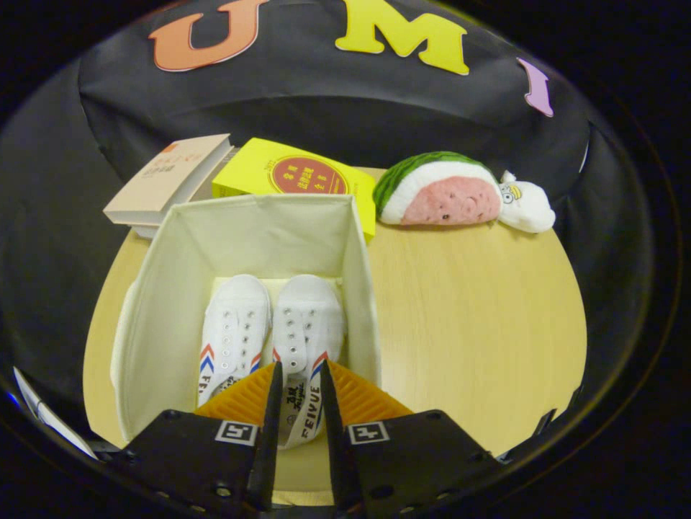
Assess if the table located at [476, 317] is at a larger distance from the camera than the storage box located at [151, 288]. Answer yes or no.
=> Yes
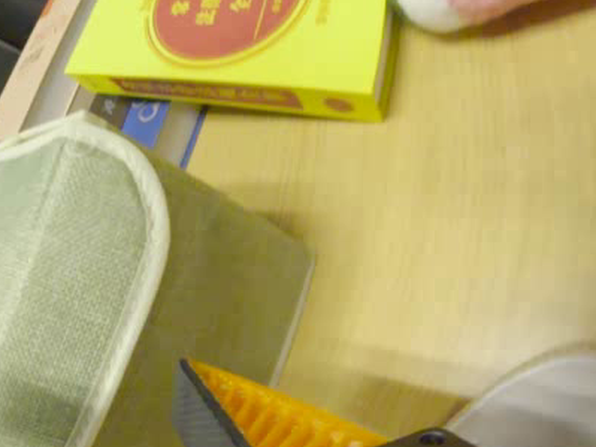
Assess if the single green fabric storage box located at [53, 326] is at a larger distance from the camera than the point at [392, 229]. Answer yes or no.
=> No
